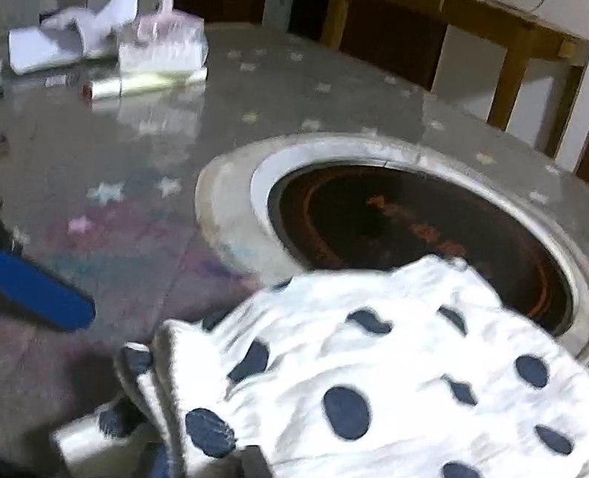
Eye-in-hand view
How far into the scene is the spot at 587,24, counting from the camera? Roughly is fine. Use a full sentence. The spot at 587,24 lies at roughly 190 centimeters from the camera.
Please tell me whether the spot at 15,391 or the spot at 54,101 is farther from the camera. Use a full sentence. Between the spot at 15,391 and the spot at 54,101, the object deeper in the scene is the spot at 54,101.
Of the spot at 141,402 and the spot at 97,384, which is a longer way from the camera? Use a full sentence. Of the spot at 141,402 and the spot at 97,384, the more remote from the camera is the spot at 97,384.
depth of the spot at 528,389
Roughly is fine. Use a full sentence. Looking through the camera, the spot at 528,389 is about 25 centimeters away.
